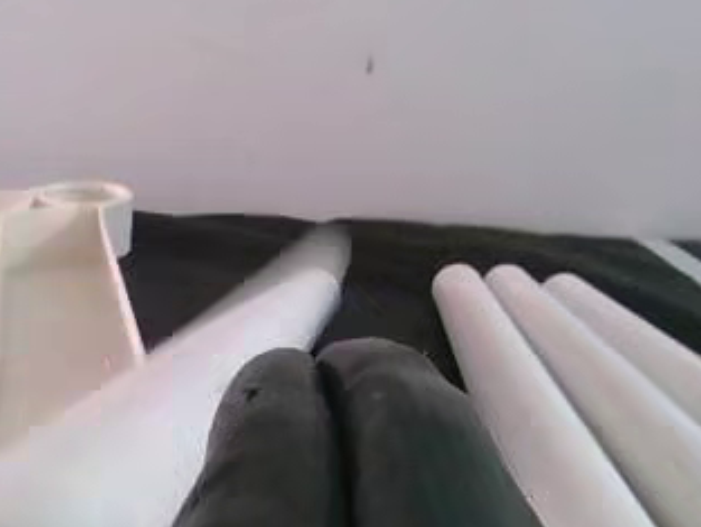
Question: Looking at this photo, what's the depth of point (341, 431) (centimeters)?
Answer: 7.5 cm

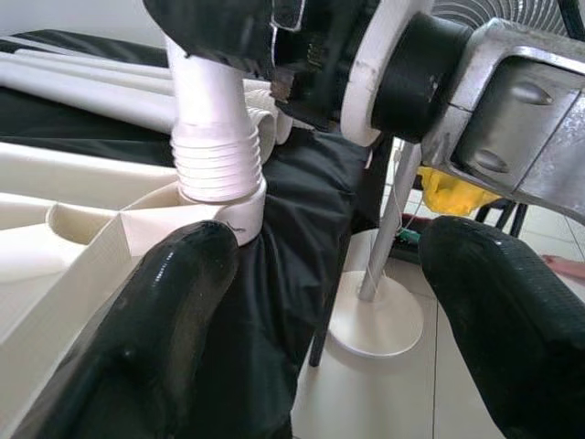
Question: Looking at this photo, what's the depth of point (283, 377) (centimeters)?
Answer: 17.9 cm

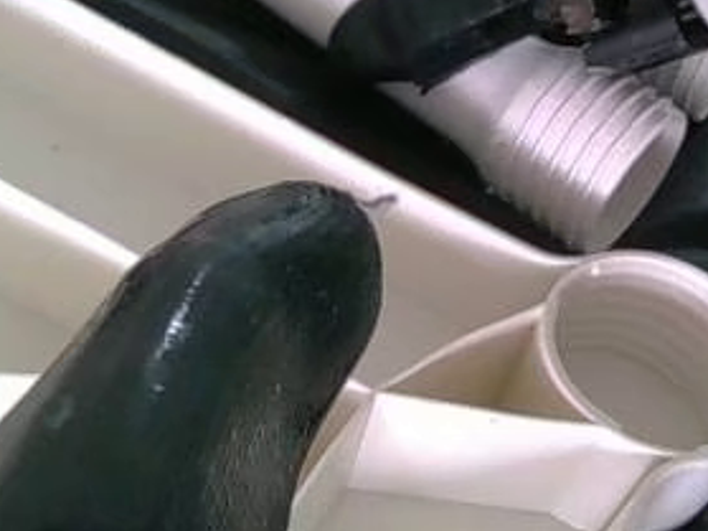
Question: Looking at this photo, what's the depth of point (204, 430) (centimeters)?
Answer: 6.8 cm

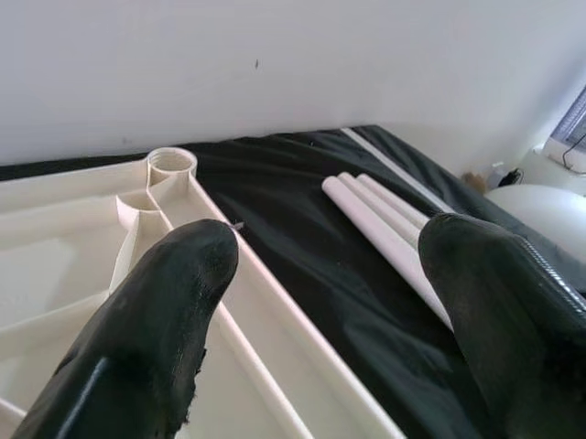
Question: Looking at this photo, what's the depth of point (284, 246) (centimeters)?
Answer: 42.2 cm

